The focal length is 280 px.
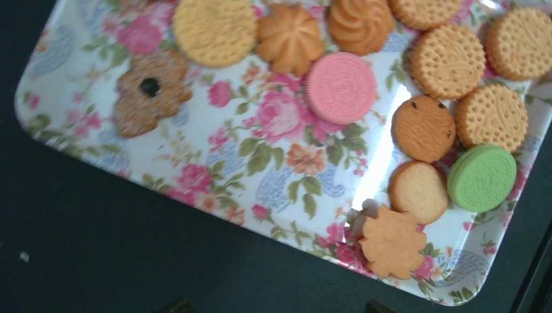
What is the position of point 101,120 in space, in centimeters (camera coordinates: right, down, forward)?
(-10.4, -2.2, 16.5)

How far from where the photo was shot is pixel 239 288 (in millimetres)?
179

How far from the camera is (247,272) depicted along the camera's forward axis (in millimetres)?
179

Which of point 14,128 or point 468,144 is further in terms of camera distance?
point 468,144

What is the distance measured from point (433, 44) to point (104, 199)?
223mm

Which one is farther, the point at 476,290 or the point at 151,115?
the point at 476,290

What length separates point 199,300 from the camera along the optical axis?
0.577ft

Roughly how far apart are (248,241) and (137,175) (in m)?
0.077

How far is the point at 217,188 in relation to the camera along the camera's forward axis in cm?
17.4

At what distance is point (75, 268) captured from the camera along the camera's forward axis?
16.7cm

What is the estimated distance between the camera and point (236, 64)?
0.172m

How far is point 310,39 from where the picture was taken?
0.167 m

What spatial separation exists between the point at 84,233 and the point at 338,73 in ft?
0.593

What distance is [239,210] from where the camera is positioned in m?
0.168

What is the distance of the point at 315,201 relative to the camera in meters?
0.181

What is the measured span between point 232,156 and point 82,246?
0.104 meters

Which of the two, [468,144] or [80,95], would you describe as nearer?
[80,95]

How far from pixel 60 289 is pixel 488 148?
27.2cm

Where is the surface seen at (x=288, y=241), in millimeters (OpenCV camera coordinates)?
(6, 48, 165)

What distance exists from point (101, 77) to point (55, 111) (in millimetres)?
32

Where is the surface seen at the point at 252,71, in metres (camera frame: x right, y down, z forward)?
(-0.016, -0.053, 0.174)
